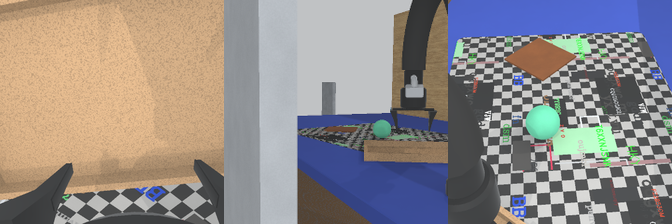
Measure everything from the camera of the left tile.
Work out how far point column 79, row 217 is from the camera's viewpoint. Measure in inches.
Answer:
Roughly 7.9 in.
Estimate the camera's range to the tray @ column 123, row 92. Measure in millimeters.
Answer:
Roughly 140 mm.
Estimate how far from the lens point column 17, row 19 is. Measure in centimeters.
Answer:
Roughly 13.1 cm.
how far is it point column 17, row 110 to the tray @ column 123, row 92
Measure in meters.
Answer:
Roughly 0.099 m.
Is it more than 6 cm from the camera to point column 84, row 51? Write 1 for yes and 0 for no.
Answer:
1
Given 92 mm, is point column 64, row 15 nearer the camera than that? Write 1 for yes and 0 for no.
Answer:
0
